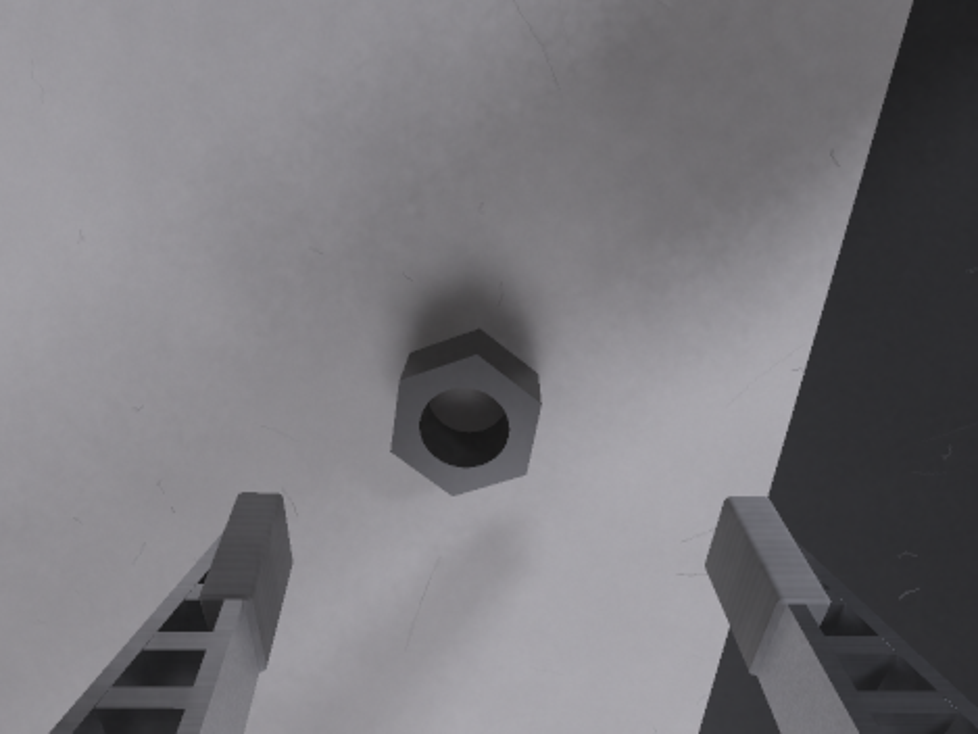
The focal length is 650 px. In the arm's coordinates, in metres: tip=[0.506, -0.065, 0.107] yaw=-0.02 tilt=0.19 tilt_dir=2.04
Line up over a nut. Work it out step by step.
Nut: at (466, 449)
Going straight down, the gripper lands at: (502, 454)
Gap right in the image ≈ -0.009 m
Gap up in the image ≈ -0.004 m
Image right, in the arm's axes = (cos(yaw), sin(yaw)) = (cos(-0.02), sin(-0.02)) = (1.000, -0.020)
Image up, in the arm's axes = (-sin(yaw), cos(yaw)) = (0.020, 1.000)
Move = gap right · image right + gap up · image up = -0.009 · (1.000, -0.020) + (-0.004) · (0.020, 1.000) = (-0.009, -0.004) m
Goal = tip + move = (0.506, -0.065) + (-0.009, -0.004) = (0.497, -0.069) m
Length of the move = √((-0.009)² + (-0.004)²) = 0.010 m
Already lined up (within 0.02 m)? 0.010 < 0.02, so yes
